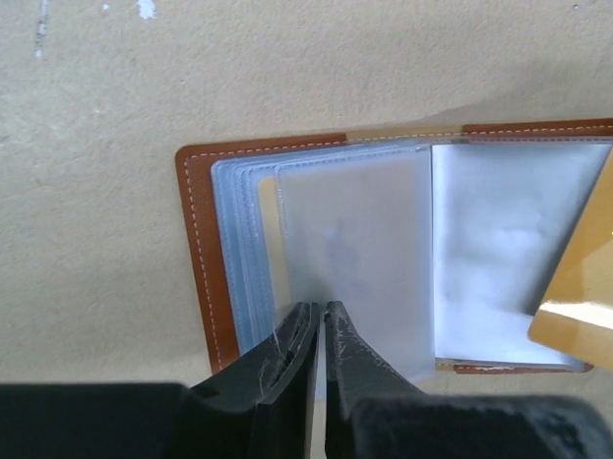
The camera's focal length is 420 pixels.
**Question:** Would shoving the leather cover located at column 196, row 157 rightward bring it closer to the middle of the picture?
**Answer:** Yes.

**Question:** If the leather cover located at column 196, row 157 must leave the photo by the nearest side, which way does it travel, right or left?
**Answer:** Left.

